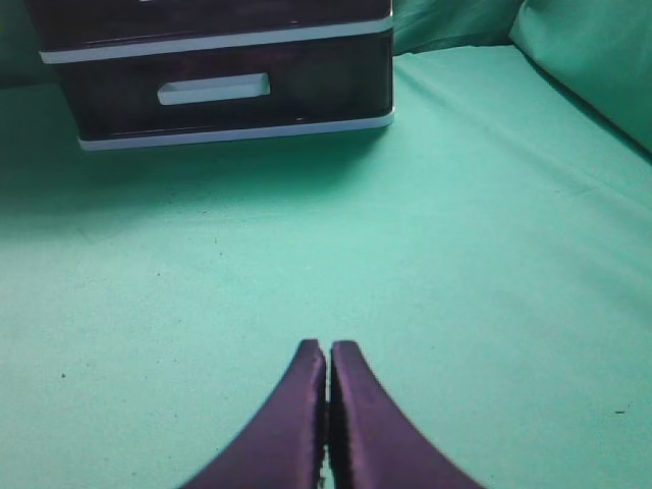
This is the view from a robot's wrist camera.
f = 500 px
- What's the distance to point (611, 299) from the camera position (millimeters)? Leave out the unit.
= 297
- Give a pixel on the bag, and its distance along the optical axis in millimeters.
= Bag not visible
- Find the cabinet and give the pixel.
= (233, 127)
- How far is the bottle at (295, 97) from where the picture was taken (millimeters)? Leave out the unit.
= Not found
